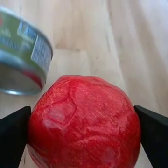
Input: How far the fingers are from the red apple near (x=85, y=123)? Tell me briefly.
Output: 0.03 m away.
